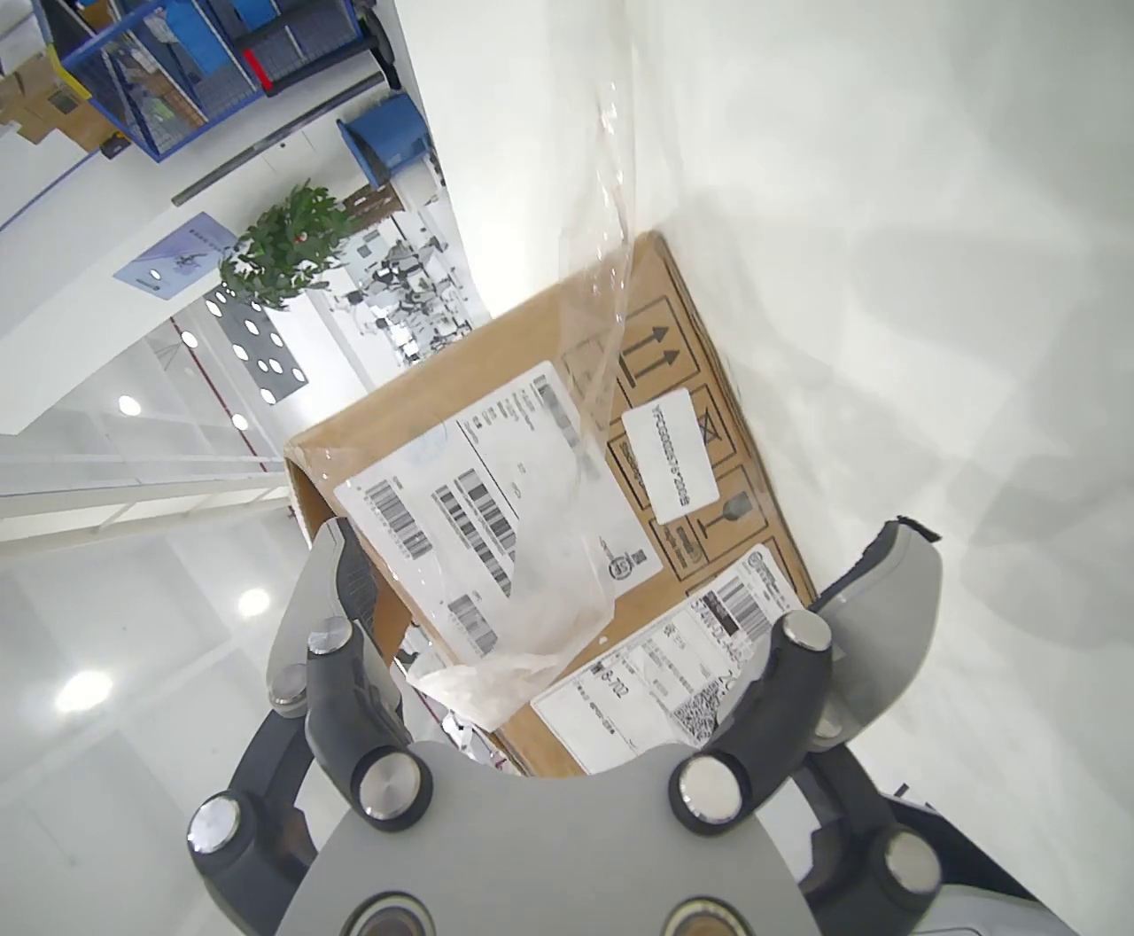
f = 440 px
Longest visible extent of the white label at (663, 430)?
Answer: approximately 5.3 cm
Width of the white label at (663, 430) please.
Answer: approximately 3.3 cm
